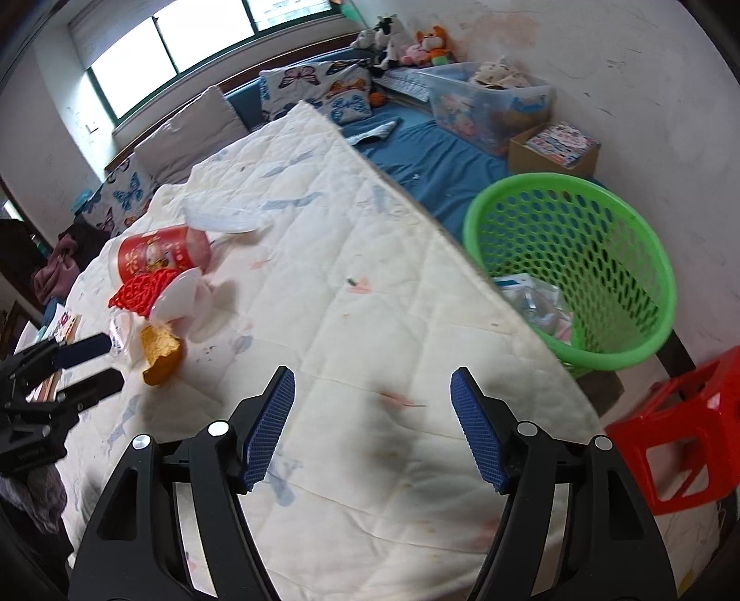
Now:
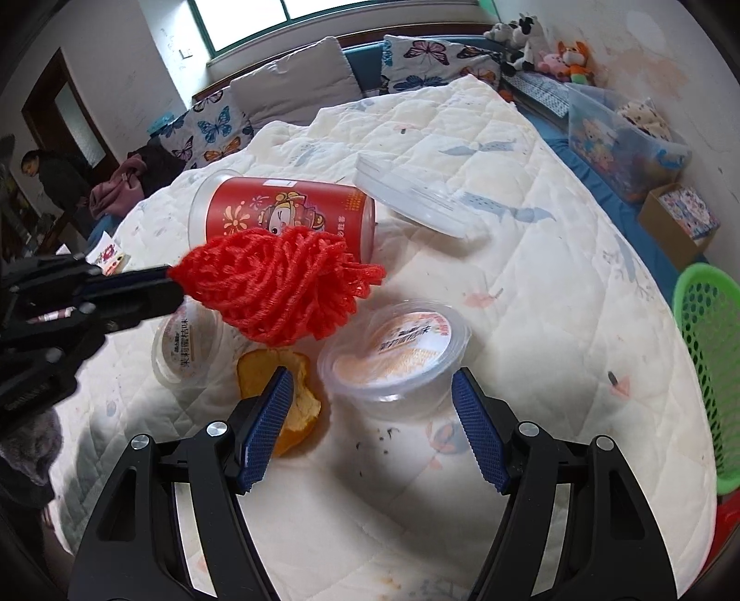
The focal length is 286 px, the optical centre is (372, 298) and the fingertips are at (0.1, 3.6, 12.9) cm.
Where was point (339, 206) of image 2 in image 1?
[176, 237]
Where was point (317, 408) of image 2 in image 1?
[177, 344]
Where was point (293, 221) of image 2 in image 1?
[156, 251]
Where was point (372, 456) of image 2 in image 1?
[204, 364]
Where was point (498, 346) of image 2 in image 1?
[266, 285]
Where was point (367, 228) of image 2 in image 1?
[195, 245]
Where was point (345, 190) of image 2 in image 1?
[178, 227]
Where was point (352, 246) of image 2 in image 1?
[185, 256]
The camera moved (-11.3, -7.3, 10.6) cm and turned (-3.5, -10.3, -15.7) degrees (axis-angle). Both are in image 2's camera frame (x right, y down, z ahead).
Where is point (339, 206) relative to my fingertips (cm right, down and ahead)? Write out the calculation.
Same point in image 1: (176, 237)
Lens distortion: too large to triangulate
Depth: about 15.7 cm
Right of the camera: about -1.9 cm
Down from the camera: about -5.3 cm
Offset = (right, down, depth) - fingertips = (-1.9, -5.3, 15.7) - (0.1, 3.6, 12.9) = (-2.0, -8.9, 2.8) cm
Between the fingers? no
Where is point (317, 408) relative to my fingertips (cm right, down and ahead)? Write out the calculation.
Same point in image 1: (177, 344)
Lens distortion: too large to triangulate
Depth: about 13.9 cm
Right of the camera: about -2.8 cm
Down from the camera: about 5.7 cm
Offset = (right, down, depth) - fingertips = (-2.8, 5.7, 13.9) - (0.1, 3.6, 12.9) = (-2.9, 2.1, 1.0) cm
Between the fingers? no
